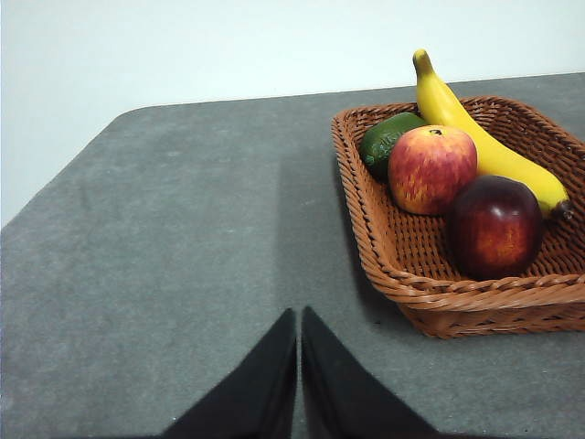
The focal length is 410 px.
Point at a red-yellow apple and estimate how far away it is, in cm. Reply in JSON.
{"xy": [433, 157], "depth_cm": 31.6}
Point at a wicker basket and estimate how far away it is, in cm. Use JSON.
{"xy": [403, 279], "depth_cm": 21.3}
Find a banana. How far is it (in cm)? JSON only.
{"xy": [440, 105], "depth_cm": 39.2}
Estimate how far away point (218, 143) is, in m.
0.549
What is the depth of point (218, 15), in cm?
62.5
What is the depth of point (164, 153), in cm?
52.9
